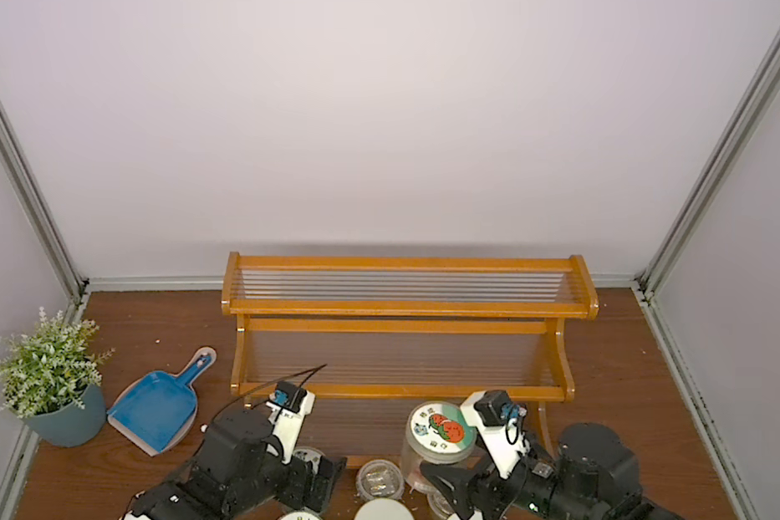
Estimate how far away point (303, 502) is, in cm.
72.5
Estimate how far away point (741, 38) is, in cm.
110.2
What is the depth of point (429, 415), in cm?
74.7
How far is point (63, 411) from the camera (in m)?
0.910
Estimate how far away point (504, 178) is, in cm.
106.5
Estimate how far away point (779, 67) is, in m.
0.892
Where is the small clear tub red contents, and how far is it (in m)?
(378, 478), 0.893 m
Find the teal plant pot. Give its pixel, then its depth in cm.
(75, 424), 91.5 cm
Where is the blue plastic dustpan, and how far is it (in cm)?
(155, 410), 104.8 cm
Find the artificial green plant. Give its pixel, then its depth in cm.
(48, 366), 89.0 cm
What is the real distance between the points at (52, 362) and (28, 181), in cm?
37.4
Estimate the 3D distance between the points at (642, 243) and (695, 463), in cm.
43.8
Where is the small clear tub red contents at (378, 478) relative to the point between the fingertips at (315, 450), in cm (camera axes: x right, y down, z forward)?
9.1, 5.5, 6.8
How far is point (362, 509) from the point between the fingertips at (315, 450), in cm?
10.3
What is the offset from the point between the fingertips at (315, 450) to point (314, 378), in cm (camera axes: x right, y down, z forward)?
0.2, -10.7, -13.6
